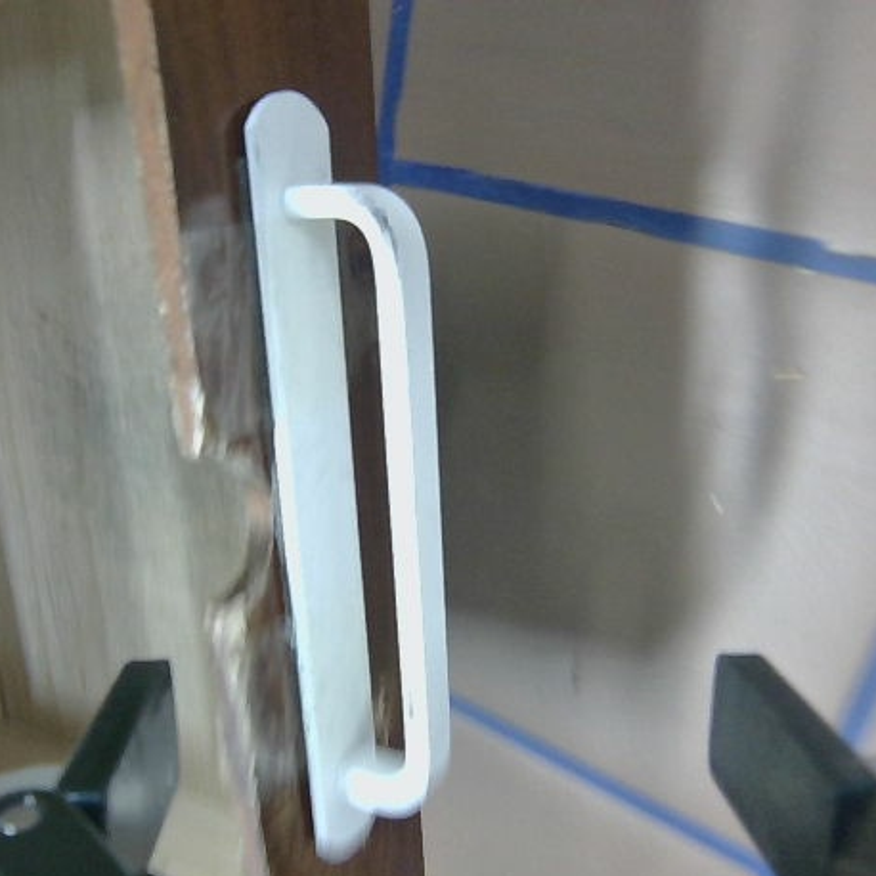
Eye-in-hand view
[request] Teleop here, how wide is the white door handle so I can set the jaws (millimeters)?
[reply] 37
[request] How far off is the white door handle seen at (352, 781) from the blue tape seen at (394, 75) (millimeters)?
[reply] 264
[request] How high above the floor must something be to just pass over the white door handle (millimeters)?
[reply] 168
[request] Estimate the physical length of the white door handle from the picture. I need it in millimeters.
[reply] 159
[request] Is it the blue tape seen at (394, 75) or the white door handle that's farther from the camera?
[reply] blue tape
